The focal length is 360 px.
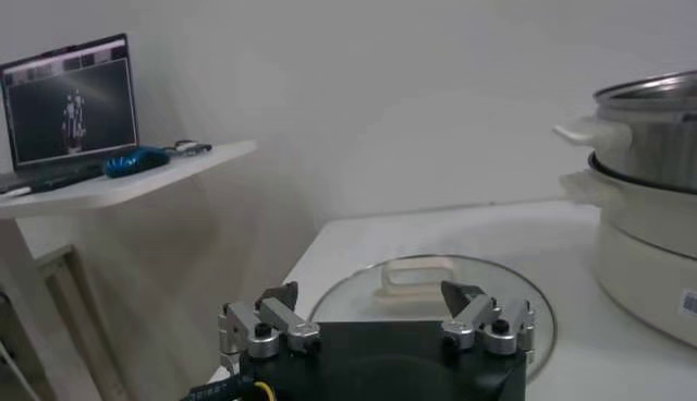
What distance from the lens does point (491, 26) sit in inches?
24.71

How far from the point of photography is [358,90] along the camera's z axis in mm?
715

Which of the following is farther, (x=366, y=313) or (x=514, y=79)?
(x=514, y=79)

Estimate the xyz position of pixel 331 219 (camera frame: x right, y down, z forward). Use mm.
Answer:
(-46, 36, 818)

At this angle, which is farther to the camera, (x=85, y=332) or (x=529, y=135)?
(x=85, y=332)

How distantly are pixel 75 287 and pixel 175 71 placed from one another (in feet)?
2.421

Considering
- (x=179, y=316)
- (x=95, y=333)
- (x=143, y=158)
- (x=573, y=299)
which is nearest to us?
(x=573, y=299)

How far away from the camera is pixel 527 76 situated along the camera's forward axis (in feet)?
2.102

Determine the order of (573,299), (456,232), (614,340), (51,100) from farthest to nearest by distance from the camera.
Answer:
(51,100) → (456,232) → (573,299) → (614,340)

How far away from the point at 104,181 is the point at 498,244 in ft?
1.893

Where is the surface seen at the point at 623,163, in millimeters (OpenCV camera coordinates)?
(254, -37, 332)

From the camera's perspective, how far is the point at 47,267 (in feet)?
3.193

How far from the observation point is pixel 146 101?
32.60 inches

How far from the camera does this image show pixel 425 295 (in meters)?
0.415

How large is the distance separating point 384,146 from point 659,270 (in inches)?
19.76

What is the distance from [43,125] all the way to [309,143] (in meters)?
0.610

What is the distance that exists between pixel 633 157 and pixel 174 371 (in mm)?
1251

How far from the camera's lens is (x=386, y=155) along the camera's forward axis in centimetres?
74.4

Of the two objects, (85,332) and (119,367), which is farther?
(119,367)

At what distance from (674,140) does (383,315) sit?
32.7cm

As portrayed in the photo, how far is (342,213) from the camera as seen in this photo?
0.807 meters

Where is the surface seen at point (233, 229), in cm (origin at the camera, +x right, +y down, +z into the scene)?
(-29.3, 6.3, 88.5)

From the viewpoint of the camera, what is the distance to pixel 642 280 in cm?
33.5
